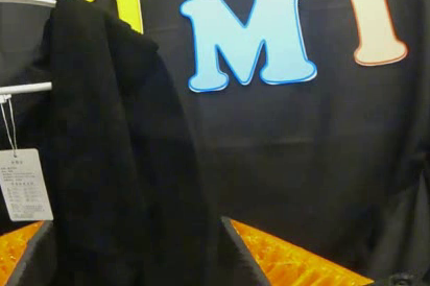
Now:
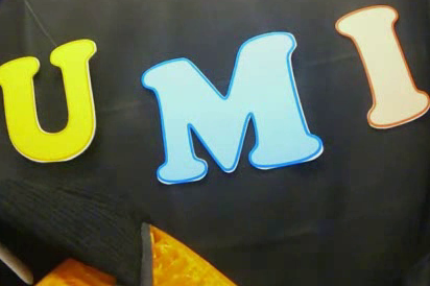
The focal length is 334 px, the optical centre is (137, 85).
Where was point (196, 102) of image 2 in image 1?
[222, 29]
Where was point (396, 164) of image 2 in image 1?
[376, 96]
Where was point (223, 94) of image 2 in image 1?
[244, 24]
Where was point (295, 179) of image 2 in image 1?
[295, 94]
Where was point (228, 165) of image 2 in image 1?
[244, 79]
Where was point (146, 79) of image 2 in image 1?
[184, 9]
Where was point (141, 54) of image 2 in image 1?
out of view
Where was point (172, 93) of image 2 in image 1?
[204, 21]
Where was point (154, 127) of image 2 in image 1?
[189, 46]
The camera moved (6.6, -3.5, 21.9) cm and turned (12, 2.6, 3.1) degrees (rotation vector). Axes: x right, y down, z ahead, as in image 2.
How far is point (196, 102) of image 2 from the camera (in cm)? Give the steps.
Match in image 1: (222, 29)
Lens distortion: too large to triangulate
Estimated depth ≈ 70.1 cm
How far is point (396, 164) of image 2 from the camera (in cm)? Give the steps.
Match in image 1: (376, 96)
Lens distortion: too large to triangulate
Estimated depth ≈ 52.5 cm
